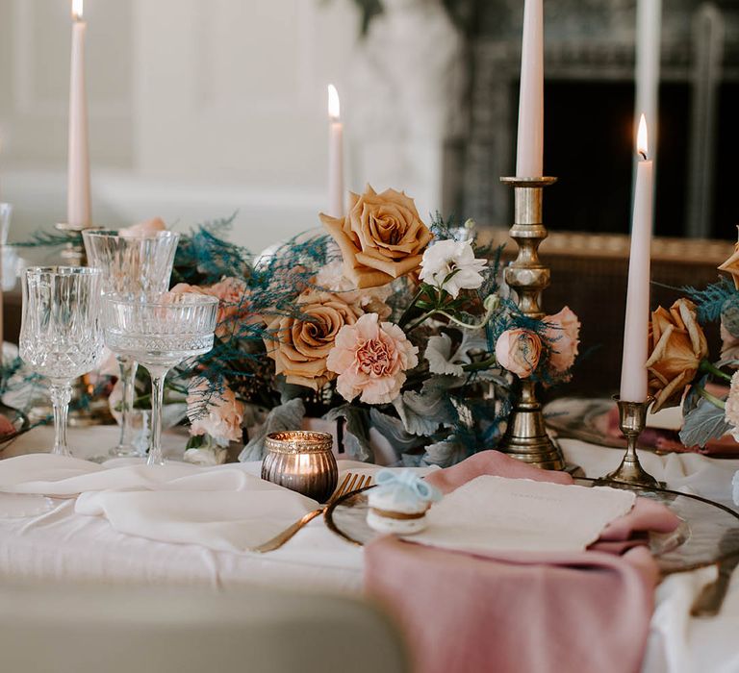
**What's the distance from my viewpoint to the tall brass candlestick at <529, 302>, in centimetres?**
127.5 cm

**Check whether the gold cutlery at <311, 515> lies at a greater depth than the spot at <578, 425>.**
no

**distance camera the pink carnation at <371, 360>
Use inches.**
48.8 in

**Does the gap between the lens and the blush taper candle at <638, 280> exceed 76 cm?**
yes

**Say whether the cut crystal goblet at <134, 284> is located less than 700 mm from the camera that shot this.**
no

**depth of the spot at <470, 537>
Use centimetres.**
103.9 cm

